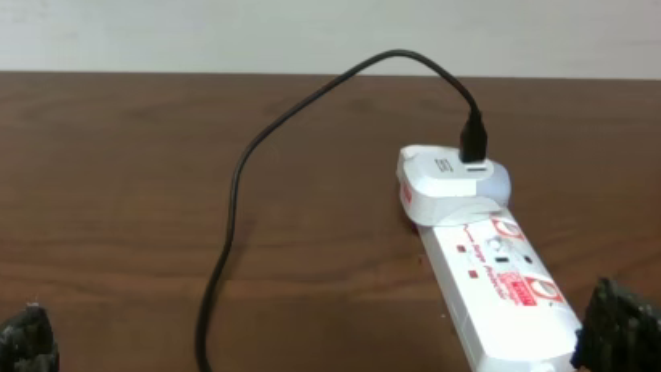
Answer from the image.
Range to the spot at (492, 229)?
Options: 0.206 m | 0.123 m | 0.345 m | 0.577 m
0.345 m

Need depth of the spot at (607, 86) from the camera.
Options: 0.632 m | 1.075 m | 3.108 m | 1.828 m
0.632 m

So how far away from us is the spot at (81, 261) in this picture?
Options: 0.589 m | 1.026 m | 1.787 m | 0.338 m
0.338 m

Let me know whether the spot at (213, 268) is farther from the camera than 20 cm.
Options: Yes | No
Yes

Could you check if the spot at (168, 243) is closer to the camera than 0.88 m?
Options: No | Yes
Yes

